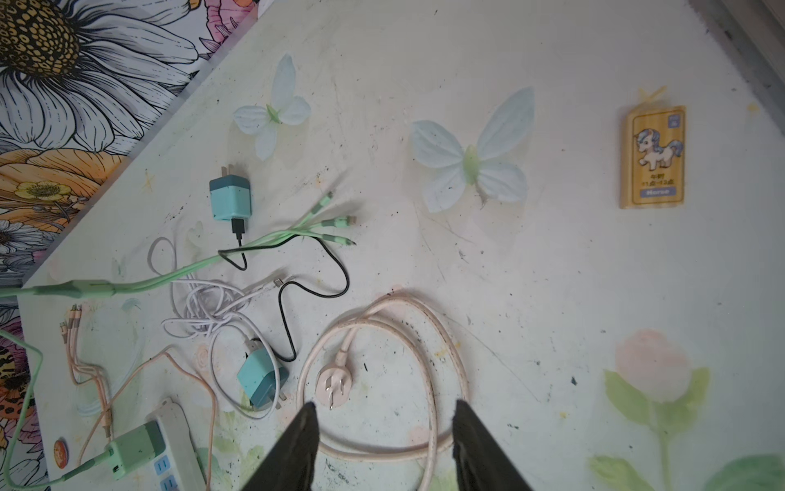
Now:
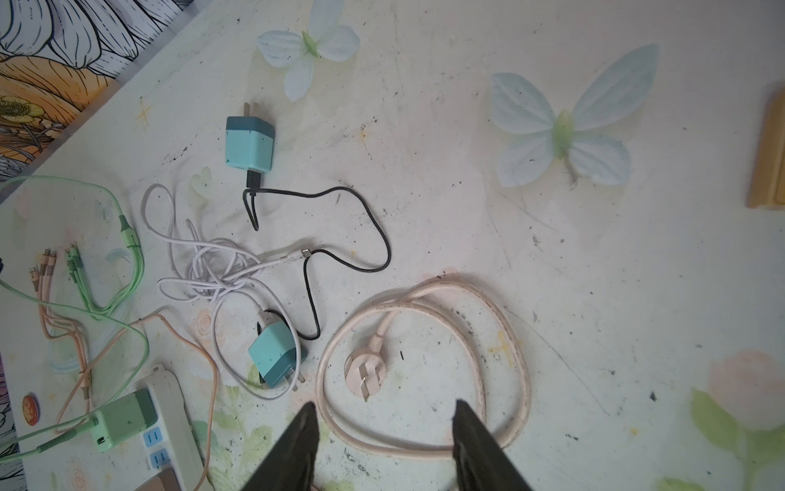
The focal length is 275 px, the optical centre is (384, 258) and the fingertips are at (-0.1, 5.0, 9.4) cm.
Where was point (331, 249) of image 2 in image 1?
[301, 280]
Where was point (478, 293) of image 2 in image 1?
[419, 305]
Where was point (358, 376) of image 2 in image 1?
[324, 388]
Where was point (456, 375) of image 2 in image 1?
[411, 380]
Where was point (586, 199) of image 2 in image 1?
[495, 216]
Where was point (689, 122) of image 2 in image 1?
[565, 145]
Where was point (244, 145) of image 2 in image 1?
[225, 199]
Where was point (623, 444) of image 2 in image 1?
[556, 428]
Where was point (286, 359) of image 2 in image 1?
[268, 380]
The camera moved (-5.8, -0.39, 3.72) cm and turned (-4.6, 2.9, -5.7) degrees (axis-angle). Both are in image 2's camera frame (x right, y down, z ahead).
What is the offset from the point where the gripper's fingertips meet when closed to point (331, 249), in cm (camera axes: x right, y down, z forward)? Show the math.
In image 1: (301, 280)
Lens distortion: small
Without the rotation = (301, 280) rotated by (4.6, -2.9, 5.7) degrees = (285, 249)
Parallax in x = 285 - 331 = -46 px
Pixels from centre = 285 - 384 = -99 px
Depth = (focal length * move right - pixels from centre * move ahead) / parallax = (275 * (-5.8) - (-99) * 3.72) / (-46) = (-1595 - (-368.28)) / (-46) = -1226.72 / (-46) = 26.7 cm
Right of the camera = (x - centre x) * depth / focal length = (331 - 384) * 26.7 / 275 = -5.1 cm
Down from the camera = (y - centre y) * depth / focal length = (249 - 258) * 26.7 / 275 = -0.9 cm
Offset = (right, down, depth) - fingertips = (-5.1, -0.9, 26.7) - (-0.1, 5.0, 9.4) = (-5.0, -5.9, 17.3) cm
Is that point where the fingertips would close? no
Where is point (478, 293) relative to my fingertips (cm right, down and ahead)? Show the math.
In image 1: (419, 305)
Lens distortion: small
Without the rotation = (419, 305) rotated by (4.6, -2.9, 5.7) degrees = (401, 285)
Parallax in x = 401 - 478 = -77 px
Pixels from centre = 401 - 384 = 17 px
Depth = (focal length * move right - pixels from centre * move ahead) / parallax = (275 * (-5.8) - 17 * 3.72) / (-77) = (-1595 - 63.24) / (-77) = -1658.24 / (-77) = 21.5 cm
Right of the camera: about 7.4 cm
Down from the camera: about 2.5 cm
Offset = (right, down, depth) - fingertips = (7.4, 2.5, 21.5) - (-0.1, 5.0, 9.4) = (7.5, -2.5, 12.1) cm
Is that point where the fingertips would close? no
